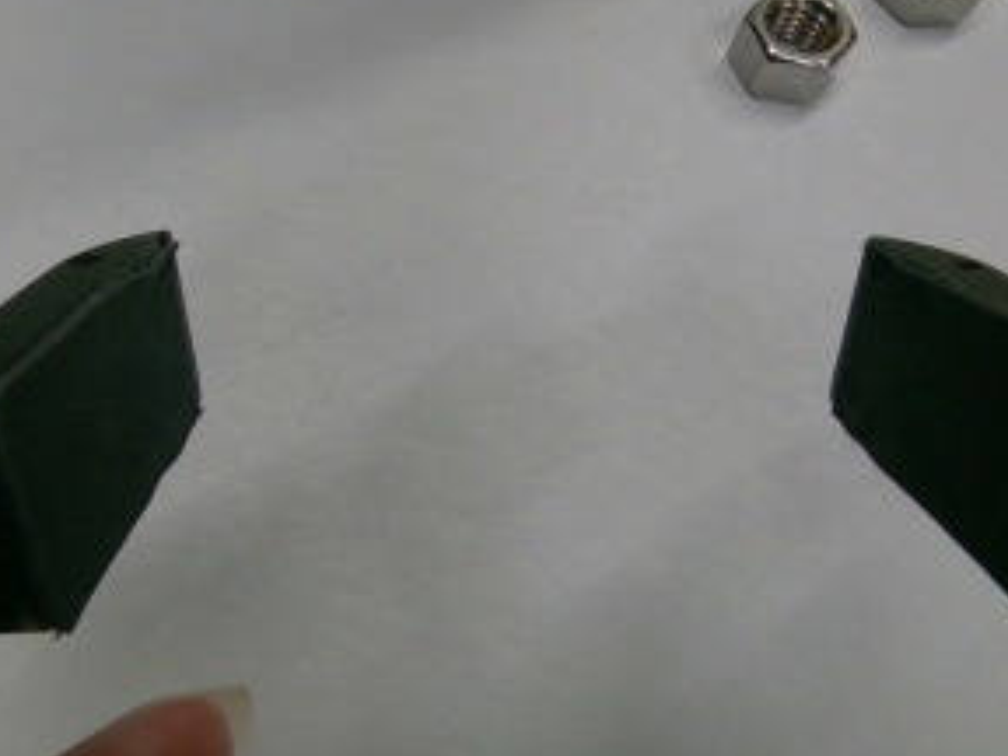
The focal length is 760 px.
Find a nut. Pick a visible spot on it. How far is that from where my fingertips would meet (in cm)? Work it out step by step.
Where the fingertips would meet: at (506, 310), depth ≈ 10.8 cm
Nut: at (796, 36), depth ≈ 16.0 cm
Ahead = object depth − fingertip depth = 16.0 − 10.8 = 5.2 cm
Right of the fingertips ≈ 6.4 cm
Down from the fingertips ≈ -6.0 cm
Total distance = √(ahead² + right² + down²) = √(5.2² + 6.4² + (-6.0)²) = 10.2 cm
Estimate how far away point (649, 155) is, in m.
0.16
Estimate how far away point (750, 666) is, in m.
0.12
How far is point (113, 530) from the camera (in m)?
0.08
